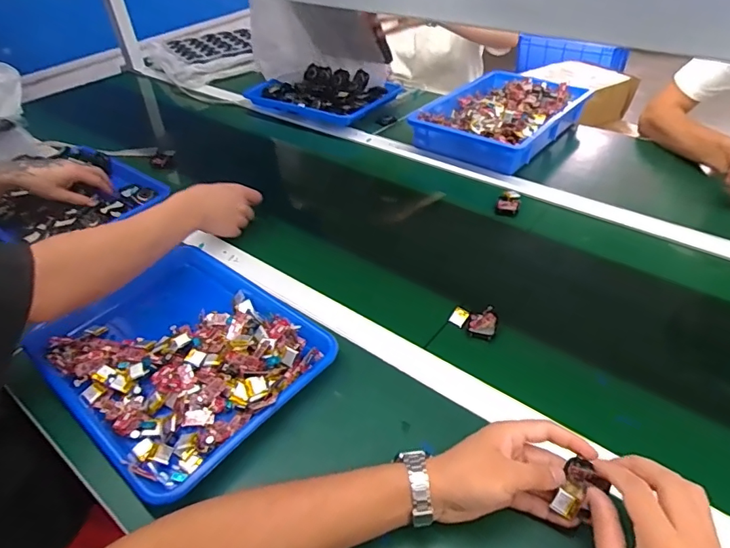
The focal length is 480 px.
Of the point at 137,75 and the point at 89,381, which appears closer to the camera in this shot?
the point at 89,381

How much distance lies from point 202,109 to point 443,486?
4.014ft

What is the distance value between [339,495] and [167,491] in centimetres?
17.3

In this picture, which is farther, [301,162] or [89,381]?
[301,162]

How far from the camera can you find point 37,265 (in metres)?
0.48

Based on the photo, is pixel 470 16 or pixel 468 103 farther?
pixel 468 103

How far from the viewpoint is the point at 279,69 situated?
118.5 centimetres

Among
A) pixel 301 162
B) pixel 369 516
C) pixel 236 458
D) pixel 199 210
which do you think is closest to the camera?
pixel 369 516

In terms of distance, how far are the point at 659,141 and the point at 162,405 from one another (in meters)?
0.93

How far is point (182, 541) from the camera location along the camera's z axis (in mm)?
357

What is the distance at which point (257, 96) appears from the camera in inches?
43.25

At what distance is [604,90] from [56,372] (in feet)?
8.12

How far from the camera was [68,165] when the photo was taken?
78.9 centimetres

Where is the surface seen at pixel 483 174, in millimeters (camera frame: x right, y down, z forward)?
(224, -188, 907)

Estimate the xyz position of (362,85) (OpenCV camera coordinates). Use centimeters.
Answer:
(-0.5, -42.8, 109.6)

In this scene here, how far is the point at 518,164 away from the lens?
33.33 inches

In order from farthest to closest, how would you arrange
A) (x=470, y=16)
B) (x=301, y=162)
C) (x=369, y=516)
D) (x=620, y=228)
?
(x=301, y=162) → (x=620, y=228) → (x=369, y=516) → (x=470, y=16)

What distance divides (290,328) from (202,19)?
64.84 inches

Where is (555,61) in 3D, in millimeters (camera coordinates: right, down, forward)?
(1001, -1118, 2536)

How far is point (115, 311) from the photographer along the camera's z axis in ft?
2.14

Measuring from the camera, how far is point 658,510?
12.99 inches

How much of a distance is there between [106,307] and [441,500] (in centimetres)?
50.1

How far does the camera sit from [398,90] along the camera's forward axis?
3.671 feet
